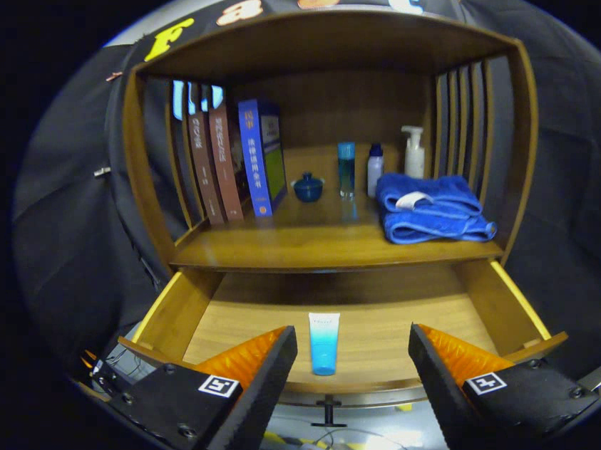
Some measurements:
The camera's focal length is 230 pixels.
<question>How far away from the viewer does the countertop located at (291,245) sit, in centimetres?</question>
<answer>Depth: 36.1 cm.</answer>
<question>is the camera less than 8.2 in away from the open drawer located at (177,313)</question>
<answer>no</answer>
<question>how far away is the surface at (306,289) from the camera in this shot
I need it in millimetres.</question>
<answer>It's 404 mm away.</answer>
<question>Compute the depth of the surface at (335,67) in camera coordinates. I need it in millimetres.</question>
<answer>Looks like 435 mm.</answer>
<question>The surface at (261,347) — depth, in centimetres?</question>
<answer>The depth is 11.2 cm.</answer>
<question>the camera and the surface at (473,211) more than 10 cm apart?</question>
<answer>yes</answer>
